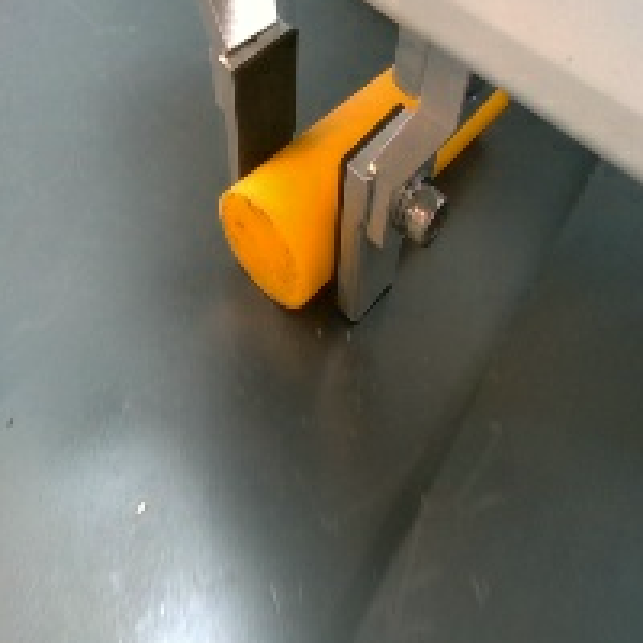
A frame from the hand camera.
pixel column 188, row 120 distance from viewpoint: 17.7 cm
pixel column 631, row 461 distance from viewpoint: 8.6 cm
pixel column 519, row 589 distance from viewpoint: 8.1 cm
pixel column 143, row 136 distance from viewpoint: 17.0 cm
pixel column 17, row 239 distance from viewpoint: 14.3 cm
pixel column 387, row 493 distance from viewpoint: 11.7 cm
